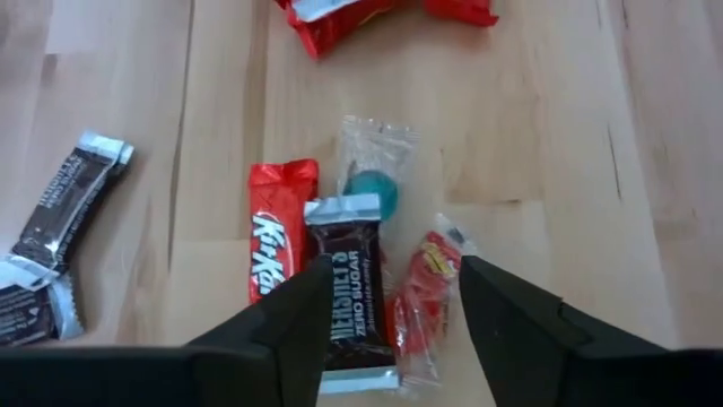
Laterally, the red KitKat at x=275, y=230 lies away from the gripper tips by 0.05 m left.
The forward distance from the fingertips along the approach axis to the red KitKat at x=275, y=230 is 0.05 m.
